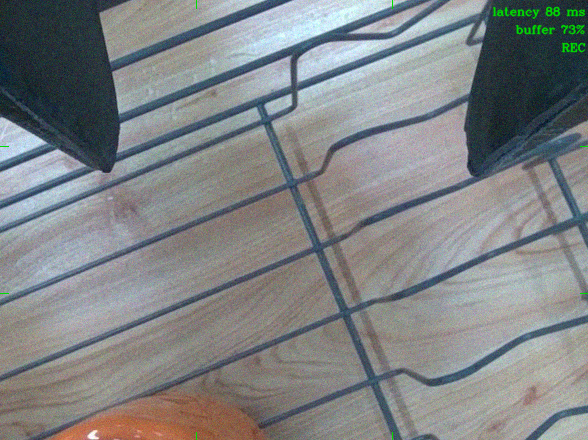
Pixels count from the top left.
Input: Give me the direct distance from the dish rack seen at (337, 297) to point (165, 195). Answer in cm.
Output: 9.4
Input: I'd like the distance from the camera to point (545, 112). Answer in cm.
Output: 10.4
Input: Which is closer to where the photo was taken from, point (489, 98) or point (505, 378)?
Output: point (489, 98)
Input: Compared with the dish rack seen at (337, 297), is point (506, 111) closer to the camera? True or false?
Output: true
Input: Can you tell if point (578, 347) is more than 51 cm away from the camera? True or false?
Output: false
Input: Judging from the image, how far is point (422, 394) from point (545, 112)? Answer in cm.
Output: 21.3
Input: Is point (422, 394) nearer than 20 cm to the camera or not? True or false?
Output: false
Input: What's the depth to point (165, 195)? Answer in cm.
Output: 30.8
